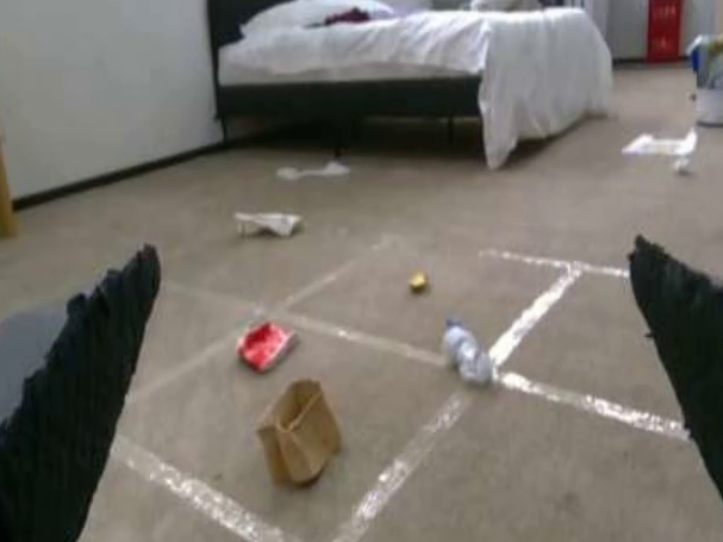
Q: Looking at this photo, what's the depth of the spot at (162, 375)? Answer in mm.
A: The spot at (162, 375) sits about 1292 millimetres away.
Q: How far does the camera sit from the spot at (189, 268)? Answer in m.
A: The depth is 1.888 metres.
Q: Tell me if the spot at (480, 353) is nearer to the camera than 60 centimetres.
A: no
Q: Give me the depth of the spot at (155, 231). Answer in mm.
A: Estimated at 2310 millimetres.
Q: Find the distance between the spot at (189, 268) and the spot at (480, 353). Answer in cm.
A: Around 109.4 centimetres, point to point.
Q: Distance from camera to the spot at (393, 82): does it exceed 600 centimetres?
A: no
